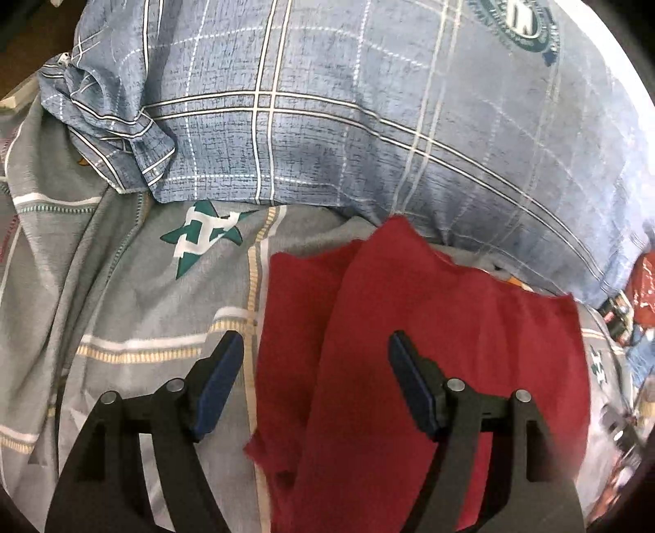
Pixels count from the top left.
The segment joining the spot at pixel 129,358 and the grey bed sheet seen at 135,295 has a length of 2.1 in.
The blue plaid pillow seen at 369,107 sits 7.1 in from the camera.
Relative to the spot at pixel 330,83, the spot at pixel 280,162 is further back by 2.0 in.
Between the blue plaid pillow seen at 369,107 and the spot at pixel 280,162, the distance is 3.8 in.
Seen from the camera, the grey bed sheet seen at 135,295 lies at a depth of 6.6 in.
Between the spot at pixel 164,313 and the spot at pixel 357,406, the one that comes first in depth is the spot at pixel 357,406.
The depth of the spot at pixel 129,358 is 5.4 in.
